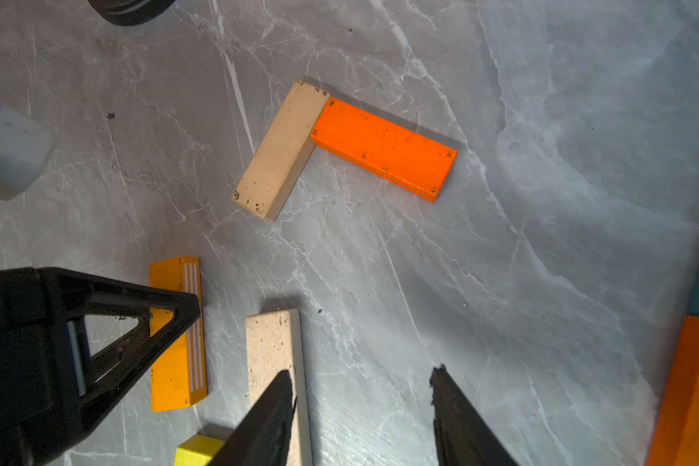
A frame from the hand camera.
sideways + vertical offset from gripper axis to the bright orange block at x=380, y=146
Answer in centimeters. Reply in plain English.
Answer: Aligning the claw with the bright orange block at x=380, y=146 in gripper coordinates takes 0.9 centimetres to the right and 5.9 centimetres up.
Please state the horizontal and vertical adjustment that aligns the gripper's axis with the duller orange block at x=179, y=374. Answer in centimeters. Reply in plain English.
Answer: To line the gripper up with the duller orange block at x=179, y=374 in its own frame, it should move 11.4 centimetres to the left and 5.9 centimetres down.
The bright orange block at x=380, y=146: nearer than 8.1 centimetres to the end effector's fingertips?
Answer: no
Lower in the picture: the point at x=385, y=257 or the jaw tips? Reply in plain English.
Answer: The jaw tips are lower in the picture.
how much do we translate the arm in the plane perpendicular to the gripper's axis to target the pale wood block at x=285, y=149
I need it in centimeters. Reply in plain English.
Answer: The offset is 5.2 centimetres to the left and 5.5 centimetres up.
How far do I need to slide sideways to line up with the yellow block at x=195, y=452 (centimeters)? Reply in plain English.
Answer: For the yellow block at x=195, y=452: 9.8 centimetres to the left.
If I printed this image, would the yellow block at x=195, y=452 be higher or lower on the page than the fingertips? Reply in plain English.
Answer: The yellow block at x=195, y=452 is lower in the image.
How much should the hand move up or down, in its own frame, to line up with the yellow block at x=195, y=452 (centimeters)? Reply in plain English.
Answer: About 8.8 centimetres down.
